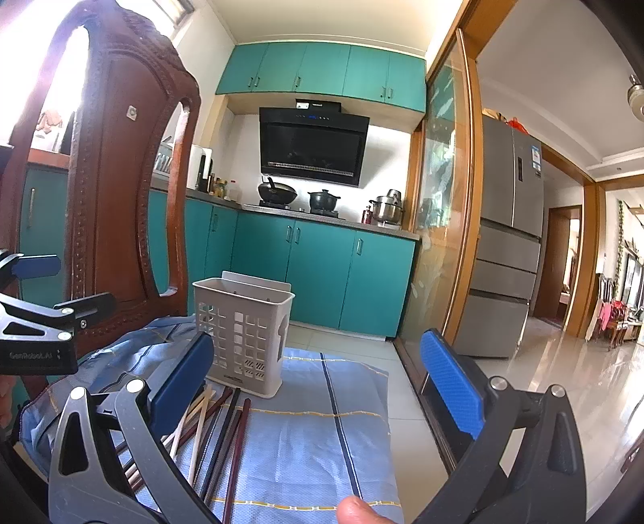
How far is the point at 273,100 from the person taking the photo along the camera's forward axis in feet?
5.99

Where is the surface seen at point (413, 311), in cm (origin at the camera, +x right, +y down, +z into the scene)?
(61.1, 32.0, 149.8)

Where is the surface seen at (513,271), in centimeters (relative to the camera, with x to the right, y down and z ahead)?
(142.3, 6.9, 139.5)

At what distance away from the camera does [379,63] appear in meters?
1.56

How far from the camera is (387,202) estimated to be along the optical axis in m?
1.93

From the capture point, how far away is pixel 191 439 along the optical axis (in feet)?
0.68

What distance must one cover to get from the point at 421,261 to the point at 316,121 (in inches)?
52.27

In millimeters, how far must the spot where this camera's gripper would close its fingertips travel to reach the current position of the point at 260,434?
227

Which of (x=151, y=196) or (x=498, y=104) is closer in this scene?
(x=151, y=196)

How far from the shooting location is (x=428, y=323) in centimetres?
119.5

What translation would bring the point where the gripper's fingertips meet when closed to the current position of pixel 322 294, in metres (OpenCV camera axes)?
(0.025, 0.192, 1.577)

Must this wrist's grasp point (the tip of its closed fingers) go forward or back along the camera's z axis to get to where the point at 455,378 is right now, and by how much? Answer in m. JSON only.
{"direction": "back", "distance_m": 0.051}

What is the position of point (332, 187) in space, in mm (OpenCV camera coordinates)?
(122, -653, 2128)

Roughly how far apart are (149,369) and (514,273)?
2.03 metres

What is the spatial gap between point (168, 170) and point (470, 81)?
5.213 feet

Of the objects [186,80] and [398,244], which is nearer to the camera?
[186,80]

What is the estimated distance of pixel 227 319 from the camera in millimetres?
324

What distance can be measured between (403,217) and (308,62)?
62.87 inches

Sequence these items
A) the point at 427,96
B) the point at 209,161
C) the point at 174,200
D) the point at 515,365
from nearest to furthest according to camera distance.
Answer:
the point at 174,200
the point at 209,161
the point at 515,365
the point at 427,96

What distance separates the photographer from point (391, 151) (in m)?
2.09

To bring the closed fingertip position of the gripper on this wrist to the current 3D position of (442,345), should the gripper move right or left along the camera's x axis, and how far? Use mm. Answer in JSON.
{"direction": "right", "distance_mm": 53}

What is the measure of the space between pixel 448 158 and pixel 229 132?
78.34 inches

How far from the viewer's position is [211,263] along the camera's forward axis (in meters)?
1.43

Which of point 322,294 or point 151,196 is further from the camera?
point 322,294

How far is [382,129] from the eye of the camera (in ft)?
6.82

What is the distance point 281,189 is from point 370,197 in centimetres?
80.4

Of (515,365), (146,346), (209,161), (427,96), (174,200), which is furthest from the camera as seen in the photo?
(427,96)
